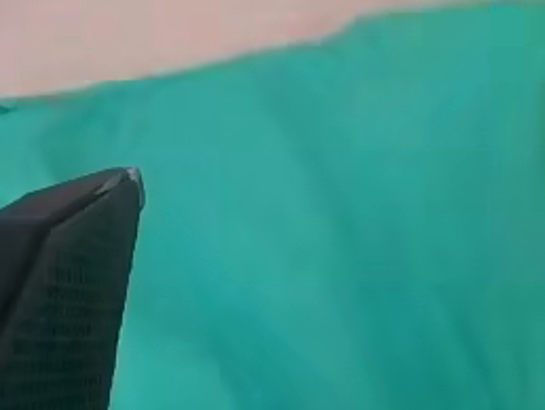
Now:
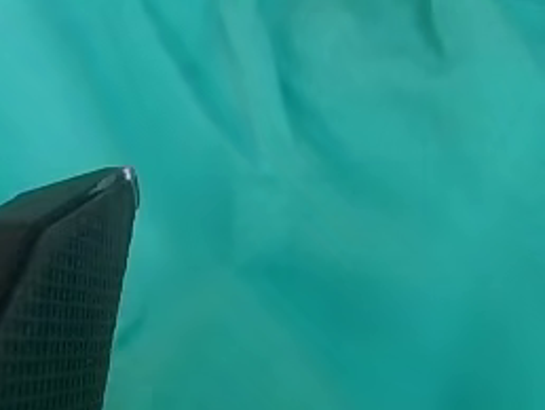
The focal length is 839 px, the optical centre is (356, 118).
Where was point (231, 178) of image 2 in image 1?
out of view
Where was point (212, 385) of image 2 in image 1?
out of view
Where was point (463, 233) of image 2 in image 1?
out of view
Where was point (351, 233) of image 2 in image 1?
out of view
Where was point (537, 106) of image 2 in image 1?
out of view
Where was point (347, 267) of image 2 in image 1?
out of view
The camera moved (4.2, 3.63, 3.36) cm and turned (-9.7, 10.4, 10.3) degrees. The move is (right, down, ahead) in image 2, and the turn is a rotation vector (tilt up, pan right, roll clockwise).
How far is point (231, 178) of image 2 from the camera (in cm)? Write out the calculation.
Match in image 1: out of view, so can't triangulate
Estimated depth ≈ 21.4 cm
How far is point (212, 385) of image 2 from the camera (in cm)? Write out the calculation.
Match in image 1: out of view, so can't triangulate
Estimated depth ≈ 17.9 cm
